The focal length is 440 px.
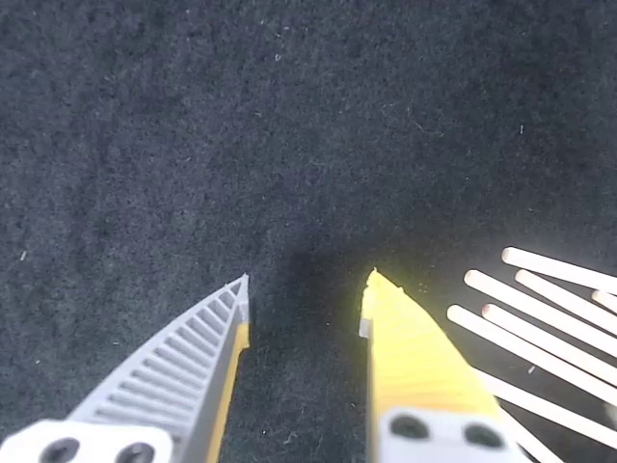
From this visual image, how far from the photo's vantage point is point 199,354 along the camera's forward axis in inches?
3.78

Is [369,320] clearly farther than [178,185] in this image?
No

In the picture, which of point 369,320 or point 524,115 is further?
point 524,115

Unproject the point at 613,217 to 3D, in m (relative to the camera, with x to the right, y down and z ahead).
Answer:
(0.106, -0.003, 0.148)

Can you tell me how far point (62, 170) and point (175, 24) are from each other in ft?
0.188

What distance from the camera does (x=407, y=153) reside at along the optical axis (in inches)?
5.62

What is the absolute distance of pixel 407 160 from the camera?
143 millimetres

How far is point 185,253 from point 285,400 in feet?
0.200

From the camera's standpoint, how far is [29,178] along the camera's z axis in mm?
138

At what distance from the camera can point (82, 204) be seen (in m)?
0.140

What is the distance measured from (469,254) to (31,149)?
0.145m

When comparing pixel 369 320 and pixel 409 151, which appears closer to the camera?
pixel 369 320

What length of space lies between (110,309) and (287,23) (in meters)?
0.107

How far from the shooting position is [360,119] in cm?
14.1

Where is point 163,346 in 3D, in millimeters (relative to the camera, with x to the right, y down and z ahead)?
(-29, 27, 97)

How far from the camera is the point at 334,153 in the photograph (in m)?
0.142

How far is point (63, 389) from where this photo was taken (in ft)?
0.482

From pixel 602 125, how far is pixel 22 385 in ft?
0.689

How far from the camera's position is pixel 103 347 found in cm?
14.6

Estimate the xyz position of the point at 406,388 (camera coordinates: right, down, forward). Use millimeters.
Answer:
(21, 32, 86)
